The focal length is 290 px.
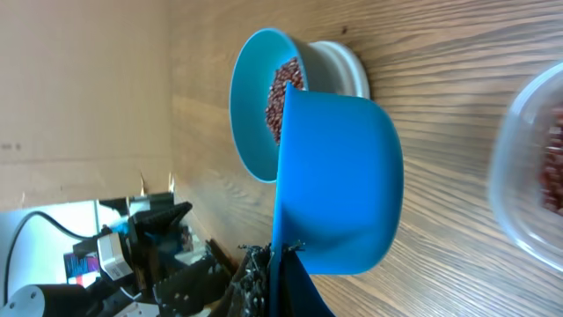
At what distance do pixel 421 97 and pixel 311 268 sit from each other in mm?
223

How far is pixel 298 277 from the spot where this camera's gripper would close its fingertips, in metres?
0.027

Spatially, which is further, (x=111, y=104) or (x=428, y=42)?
(x=111, y=104)

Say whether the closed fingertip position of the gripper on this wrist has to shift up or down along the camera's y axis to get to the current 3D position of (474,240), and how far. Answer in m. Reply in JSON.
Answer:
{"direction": "down", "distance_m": 0.036}

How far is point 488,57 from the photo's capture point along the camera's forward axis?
0.728 ft

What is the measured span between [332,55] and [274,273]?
0.918 ft

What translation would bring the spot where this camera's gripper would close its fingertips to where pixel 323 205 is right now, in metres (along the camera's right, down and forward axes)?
(0.016, -0.017, 0.008)

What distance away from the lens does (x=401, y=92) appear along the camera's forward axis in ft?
0.937

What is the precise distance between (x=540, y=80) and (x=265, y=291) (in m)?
0.172

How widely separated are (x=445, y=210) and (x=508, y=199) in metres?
0.102

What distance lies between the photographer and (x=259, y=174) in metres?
0.343

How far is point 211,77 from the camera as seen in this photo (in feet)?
2.297

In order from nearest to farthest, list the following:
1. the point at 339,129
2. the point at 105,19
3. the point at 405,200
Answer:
the point at 339,129
the point at 405,200
the point at 105,19

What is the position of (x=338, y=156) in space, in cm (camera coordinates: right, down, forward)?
(2.2, 0.0, 10.6)

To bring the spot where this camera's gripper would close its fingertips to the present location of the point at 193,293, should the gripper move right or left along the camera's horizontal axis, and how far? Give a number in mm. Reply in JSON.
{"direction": "left", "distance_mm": 115}

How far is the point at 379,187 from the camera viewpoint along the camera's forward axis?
107mm

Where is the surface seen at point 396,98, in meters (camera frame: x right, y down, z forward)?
(0.120, -0.060, 0.291)

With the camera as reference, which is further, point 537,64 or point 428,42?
point 428,42

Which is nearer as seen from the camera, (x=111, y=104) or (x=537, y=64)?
(x=537, y=64)

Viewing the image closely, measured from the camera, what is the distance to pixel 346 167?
10.5 centimetres

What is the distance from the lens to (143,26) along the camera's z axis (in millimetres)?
909

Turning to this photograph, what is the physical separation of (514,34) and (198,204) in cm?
82.0

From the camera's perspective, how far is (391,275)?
0.314 meters

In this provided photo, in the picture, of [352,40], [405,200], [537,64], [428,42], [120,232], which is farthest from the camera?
[120,232]

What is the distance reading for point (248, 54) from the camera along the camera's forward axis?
1.138 feet

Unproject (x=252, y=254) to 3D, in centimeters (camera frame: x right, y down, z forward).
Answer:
(-0.8, 2.8, 8.2)

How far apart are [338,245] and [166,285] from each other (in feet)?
1.040
